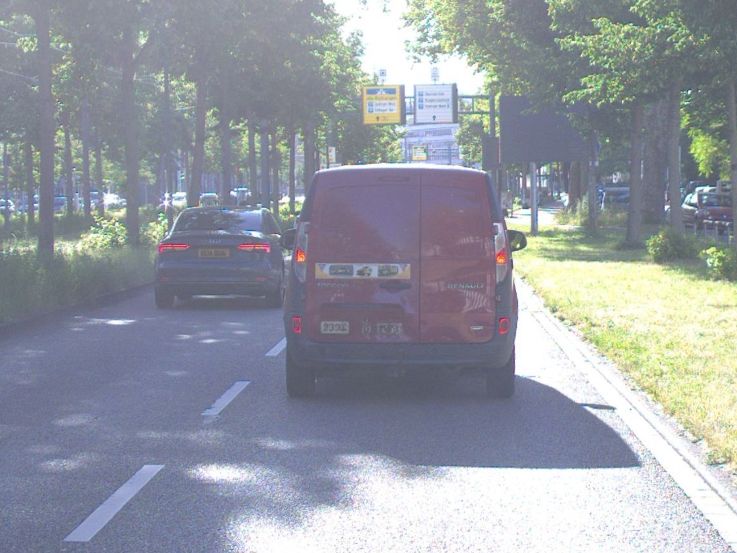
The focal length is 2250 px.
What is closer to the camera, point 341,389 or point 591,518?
point 591,518

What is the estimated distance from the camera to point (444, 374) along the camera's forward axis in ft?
52.4

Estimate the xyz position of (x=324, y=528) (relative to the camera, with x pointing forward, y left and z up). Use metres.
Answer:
(10.55, 0.21, -1.17)

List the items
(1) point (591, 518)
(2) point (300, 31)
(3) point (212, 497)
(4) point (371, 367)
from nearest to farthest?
(1) point (591, 518) < (3) point (212, 497) < (4) point (371, 367) < (2) point (300, 31)

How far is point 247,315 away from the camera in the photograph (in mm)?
29258

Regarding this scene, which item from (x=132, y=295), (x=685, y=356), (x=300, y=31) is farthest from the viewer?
(x=300, y=31)

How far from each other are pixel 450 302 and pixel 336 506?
4769 millimetres

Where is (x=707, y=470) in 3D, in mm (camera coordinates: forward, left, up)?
(12858, -1946, -1109)

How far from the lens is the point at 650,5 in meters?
36.2

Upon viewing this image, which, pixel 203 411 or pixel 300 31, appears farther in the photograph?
pixel 300 31

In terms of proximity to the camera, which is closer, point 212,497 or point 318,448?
point 212,497

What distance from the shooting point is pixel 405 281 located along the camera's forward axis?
630 inches

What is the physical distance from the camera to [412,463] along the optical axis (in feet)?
43.2

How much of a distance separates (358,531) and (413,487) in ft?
5.08

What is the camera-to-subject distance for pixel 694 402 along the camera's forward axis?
51.6ft

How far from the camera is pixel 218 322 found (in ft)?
90.3

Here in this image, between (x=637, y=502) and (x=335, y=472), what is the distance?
6.59 feet

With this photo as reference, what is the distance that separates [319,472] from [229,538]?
102 inches

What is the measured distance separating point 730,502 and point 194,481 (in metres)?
2.92

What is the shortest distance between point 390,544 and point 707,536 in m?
1.49

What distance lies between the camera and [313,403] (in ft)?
53.8

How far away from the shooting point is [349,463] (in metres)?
13.1

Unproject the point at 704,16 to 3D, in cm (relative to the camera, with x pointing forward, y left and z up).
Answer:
(3399, -511, 393)
